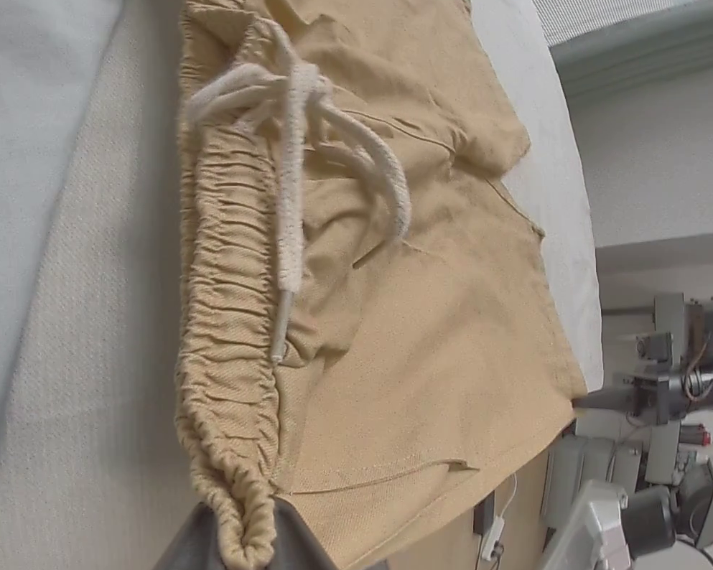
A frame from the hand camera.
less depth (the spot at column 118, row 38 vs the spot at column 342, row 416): the spot at column 118, row 38
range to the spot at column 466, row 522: 130 centimeters
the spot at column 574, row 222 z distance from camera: 78 centimeters
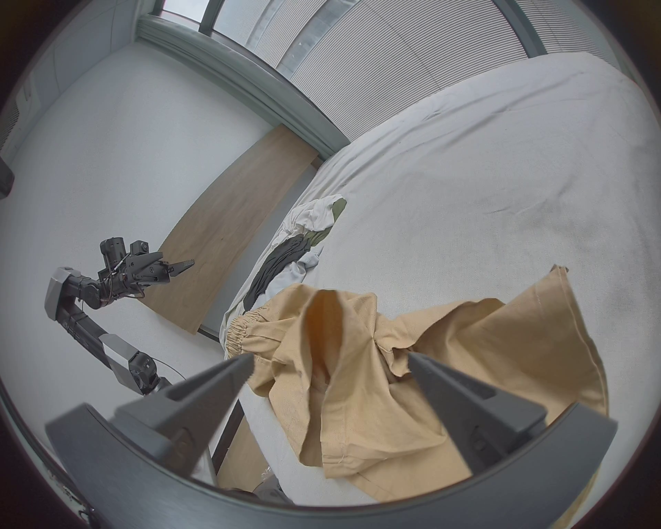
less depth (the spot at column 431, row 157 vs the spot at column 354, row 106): the spot at column 431, row 157
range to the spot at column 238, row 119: 101 centimeters
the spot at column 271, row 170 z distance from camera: 108 centimeters
